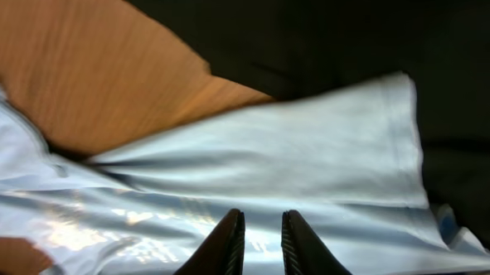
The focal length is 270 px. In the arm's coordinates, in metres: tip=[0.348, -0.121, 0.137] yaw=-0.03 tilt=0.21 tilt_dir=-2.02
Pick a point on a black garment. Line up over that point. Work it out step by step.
Black garment: pixel (293, 35)
Where the gripper would land: (279, 66)
Gap right in the picture ≈ 0.009 m
Gap up in the picture ≈ 0.024 m
Picture right, in the arm's axes = (cos(yaw), sin(yaw)) = (cos(-0.03), sin(-0.03)) = (1.000, -0.030)
Picture up, in the arm's axes = (-sin(yaw), cos(yaw)) = (0.030, 1.000)
Move = gap right × picture right + gap up × picture up = 0.009 × (1.000, -0.030) + 0.024 × (0.030, 1.000) = (0.010, 0.024) m
Target = tip + move = (0.348, -0.121) + (0.010, 0.024) = (0.358, -0.097) m
Distance to move = √(0.010² + 0.024²) = 0.026 m
Already lined up (within 0.02 m)? 0.026 ≥ 0.02, so no
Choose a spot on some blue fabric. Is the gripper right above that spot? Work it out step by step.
Blue fabric: pixel (317, 156)
Where the gripper would land: (279, 66)
Gap right in the picture ≈ 0.037 m
Gap up in the picture ≈ -0.079 m
Picture right, in the arm's axes = (cos(yaw), sin(yaw)) = (cos(-0.03), sin(-0.03)) = (1.000, -0.030)
Picture up, in the arm's axes = (-sin(yaw), cos(yaw)) = (0.030, 1.000)
Move = gap right × picture right + gap up × picture up = 0.037 × (1.000, -0.030) + (-0.079) × (0.030, 1.000) = (0.035, -0.080) m
Target = tip + move = (0.348, -0.121) + (0.035, -0.080) = (0.383, -0.201) m
Distance to move = √(0.035² + (-0.080)²) = 0.087 m
Lined up (within 0.02 m)? 0.087 ≥ 0.02, so no
